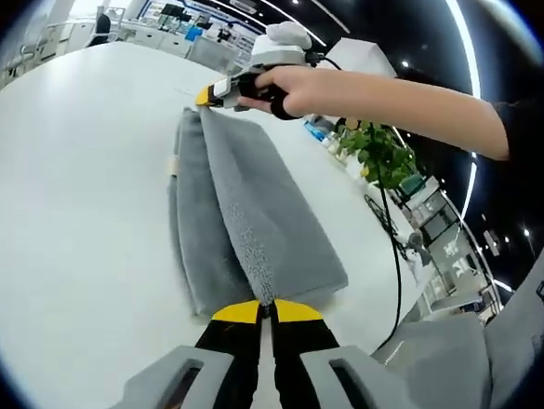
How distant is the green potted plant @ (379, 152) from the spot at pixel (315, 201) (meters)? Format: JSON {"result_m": 0.511}
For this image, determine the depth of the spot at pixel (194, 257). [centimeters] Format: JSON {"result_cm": 14.7}
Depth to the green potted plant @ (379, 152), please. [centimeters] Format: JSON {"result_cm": 69.0}
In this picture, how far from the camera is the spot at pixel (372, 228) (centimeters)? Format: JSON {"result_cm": 52.1}
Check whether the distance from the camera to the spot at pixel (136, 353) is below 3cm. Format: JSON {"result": false}
